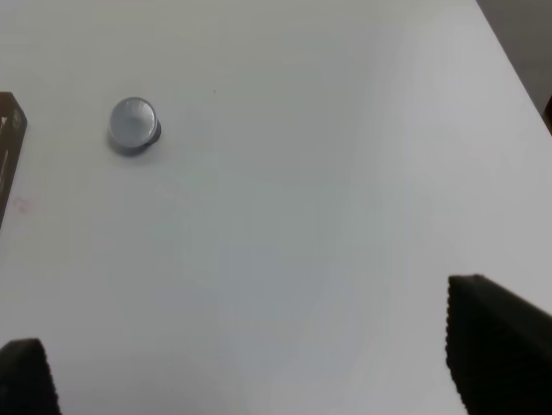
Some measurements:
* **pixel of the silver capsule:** (134, 125)
